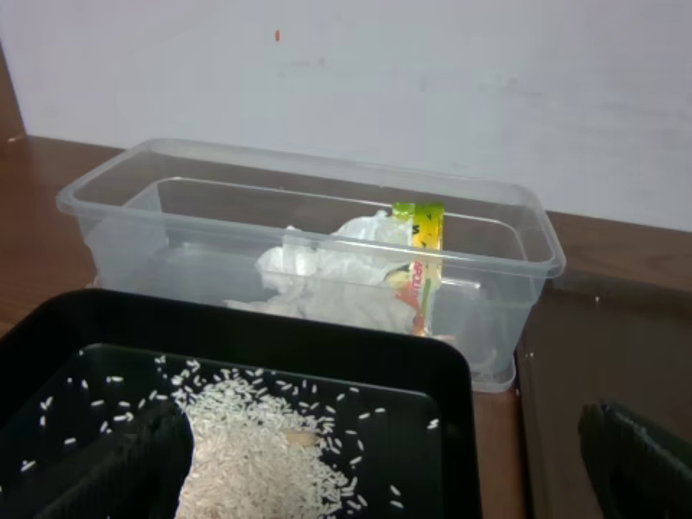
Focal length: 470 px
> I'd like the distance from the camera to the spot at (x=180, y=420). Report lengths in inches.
about 3.8 inches
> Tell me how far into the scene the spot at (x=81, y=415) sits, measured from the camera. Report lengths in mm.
about 286 millimeters
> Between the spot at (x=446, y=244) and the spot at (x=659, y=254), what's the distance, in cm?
about 29.7 centimeters
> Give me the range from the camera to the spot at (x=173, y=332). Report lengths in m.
about 0.326 meters
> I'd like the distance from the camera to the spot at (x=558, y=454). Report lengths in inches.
about 11.0 inches
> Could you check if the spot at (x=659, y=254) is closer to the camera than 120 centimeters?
yes
